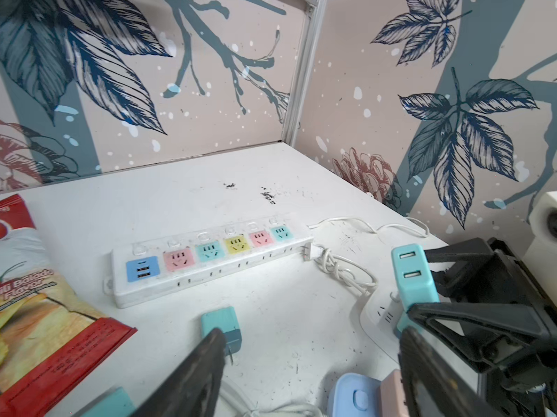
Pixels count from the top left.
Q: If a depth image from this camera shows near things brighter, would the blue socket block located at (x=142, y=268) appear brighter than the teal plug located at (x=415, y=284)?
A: No.
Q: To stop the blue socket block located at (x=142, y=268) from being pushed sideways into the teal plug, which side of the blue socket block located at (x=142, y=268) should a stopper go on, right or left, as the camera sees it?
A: Right.
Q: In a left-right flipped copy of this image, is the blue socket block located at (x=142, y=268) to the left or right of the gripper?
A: Right.
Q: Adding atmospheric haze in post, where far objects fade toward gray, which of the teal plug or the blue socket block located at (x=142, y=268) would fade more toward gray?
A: The blue socket block.
